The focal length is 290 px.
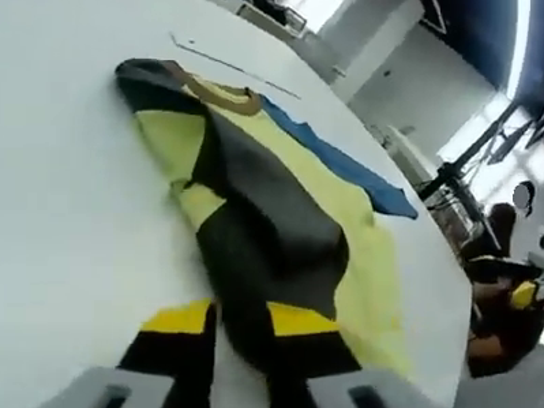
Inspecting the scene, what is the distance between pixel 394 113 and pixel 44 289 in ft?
16.647

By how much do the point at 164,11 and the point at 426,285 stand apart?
2.110ft

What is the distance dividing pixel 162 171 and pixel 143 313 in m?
0.096

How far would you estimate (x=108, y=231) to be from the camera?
12.4 centimetres

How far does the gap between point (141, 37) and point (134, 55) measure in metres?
0.066

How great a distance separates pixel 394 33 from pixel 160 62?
456.9 cm

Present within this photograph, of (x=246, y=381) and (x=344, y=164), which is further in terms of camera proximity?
(x=344, y=164)

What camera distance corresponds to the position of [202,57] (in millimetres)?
365

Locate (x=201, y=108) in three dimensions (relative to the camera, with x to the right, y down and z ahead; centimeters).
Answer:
(-4.3, -5.9, 16.8)

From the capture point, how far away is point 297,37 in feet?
8.688

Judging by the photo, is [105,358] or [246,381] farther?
[246,381]

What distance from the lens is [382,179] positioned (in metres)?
0.554

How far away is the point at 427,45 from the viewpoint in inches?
153.81

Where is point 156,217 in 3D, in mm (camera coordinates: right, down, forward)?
(-64, 8, 150)

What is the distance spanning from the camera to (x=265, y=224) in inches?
6.29

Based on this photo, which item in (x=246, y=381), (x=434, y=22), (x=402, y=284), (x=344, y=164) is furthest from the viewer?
(x=434, y=22)

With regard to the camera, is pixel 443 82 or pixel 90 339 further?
pixel 443 82

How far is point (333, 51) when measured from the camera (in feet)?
8.844

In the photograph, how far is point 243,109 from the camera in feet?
1.008

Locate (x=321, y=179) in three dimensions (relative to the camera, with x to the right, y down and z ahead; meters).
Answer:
(0.057, -0.028, 0.328)

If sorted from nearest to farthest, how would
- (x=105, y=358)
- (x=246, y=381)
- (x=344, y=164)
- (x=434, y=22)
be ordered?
(x=105, y=358)
(x=246, y=381)
(x=344, y=164)
(x=434, y=22)

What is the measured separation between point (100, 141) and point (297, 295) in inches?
5.92

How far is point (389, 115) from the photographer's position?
4.459m
